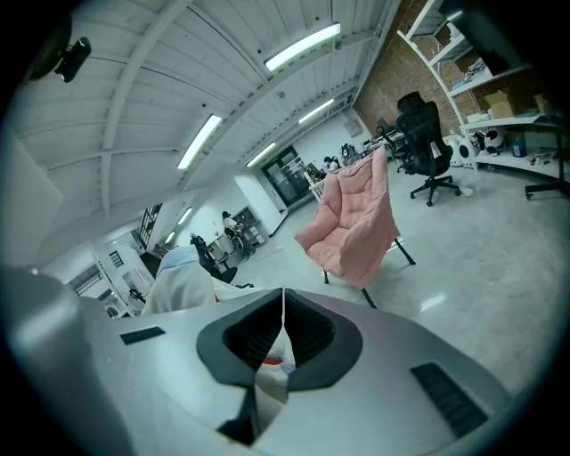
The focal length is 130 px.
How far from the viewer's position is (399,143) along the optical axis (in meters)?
2.296

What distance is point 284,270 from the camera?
7.054 ft

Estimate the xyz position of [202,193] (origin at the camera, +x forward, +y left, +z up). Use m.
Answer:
(4.582, 3.140, 1.223)

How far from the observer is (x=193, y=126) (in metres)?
1.820

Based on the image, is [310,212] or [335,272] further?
[310,212]

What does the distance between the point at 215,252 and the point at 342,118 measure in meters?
7.410

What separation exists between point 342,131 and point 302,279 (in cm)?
559.0

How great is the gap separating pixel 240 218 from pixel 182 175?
2209mm

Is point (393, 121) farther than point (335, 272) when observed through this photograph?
Yes

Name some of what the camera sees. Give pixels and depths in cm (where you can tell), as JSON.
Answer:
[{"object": "cloth", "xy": [177, 280], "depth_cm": 11.8}, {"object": "chair", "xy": [356, 219]}]

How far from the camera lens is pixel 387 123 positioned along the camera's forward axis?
287.9cm

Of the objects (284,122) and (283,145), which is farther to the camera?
(283,145)

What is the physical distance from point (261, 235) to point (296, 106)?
405.4 centimetres

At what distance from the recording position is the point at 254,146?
13.802 feet

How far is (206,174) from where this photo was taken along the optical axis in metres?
3.781

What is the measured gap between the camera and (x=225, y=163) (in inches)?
159.54

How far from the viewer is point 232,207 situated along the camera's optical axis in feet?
14.513

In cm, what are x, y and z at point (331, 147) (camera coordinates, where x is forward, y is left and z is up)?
(475.0, -182.3, 310.7)
